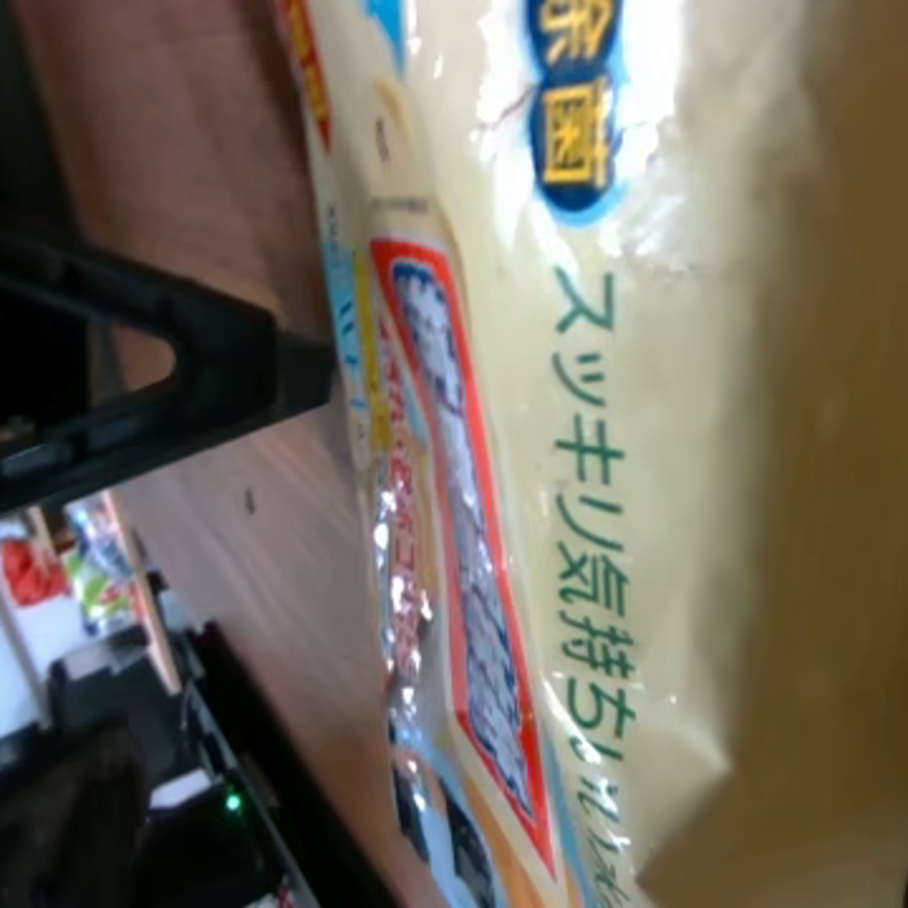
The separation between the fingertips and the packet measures 6.7cm.
